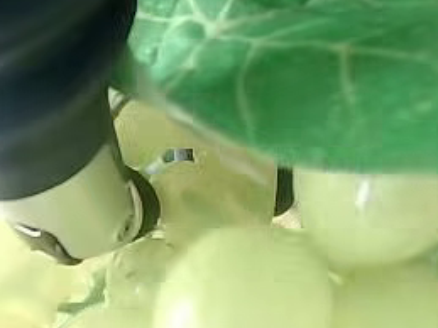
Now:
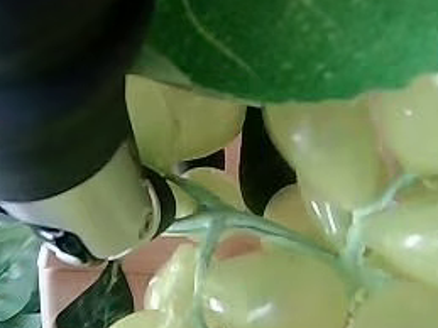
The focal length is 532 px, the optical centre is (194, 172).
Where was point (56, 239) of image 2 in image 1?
on the gripper
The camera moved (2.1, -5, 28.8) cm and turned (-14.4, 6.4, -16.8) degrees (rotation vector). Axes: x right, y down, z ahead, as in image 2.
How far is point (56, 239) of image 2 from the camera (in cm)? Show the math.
Same point in image 1: it moves with the camera, so can't triangulate
Depth by eye: about 10.5 cm
